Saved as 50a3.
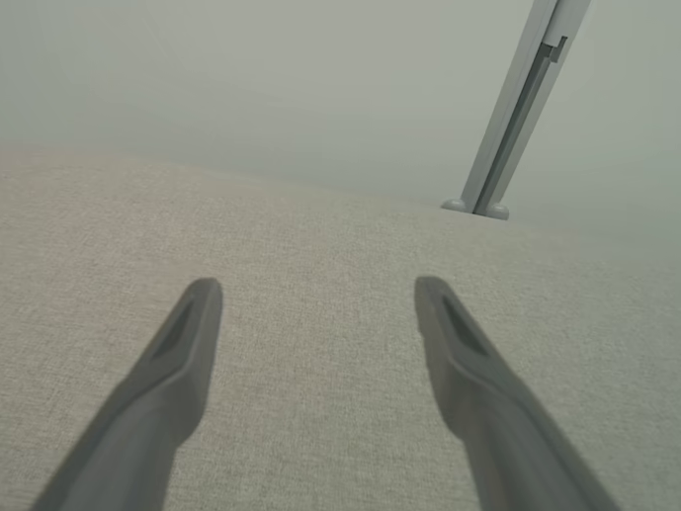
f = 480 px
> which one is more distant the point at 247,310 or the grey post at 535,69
grey post at 535,69
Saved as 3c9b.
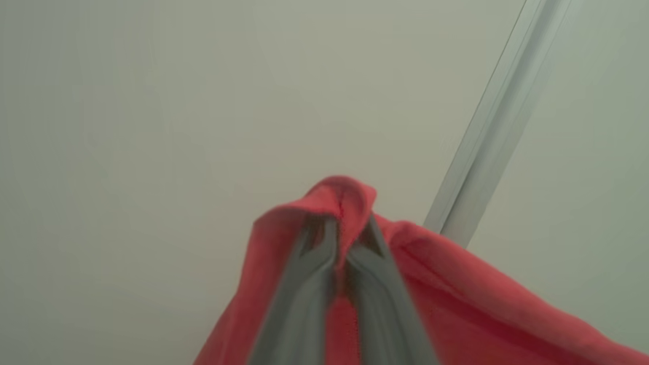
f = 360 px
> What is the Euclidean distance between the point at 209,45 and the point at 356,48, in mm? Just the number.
123
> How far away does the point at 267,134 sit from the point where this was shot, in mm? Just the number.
316
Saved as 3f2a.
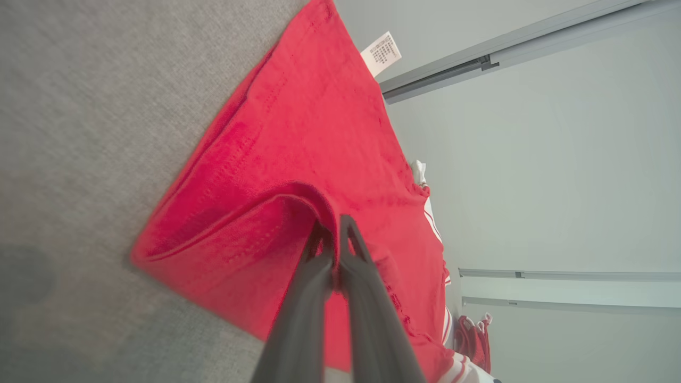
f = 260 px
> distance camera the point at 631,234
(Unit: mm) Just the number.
824
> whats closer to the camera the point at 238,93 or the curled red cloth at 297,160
point at 238,93
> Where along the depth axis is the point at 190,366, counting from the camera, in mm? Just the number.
109
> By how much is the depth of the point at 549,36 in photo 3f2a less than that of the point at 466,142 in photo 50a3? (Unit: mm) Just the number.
247
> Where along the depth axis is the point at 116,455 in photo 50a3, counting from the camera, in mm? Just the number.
67
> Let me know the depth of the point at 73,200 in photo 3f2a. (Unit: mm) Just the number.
83
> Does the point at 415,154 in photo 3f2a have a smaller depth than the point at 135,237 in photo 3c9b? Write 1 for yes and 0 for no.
0
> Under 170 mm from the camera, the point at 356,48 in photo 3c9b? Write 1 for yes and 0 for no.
0
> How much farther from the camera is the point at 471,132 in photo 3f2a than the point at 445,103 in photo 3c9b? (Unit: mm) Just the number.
350
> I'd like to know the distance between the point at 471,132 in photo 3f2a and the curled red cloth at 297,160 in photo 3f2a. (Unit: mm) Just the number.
675
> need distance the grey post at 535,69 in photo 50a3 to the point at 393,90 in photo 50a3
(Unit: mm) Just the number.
206
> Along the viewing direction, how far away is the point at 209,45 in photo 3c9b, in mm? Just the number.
288
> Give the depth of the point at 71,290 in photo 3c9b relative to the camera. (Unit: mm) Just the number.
325
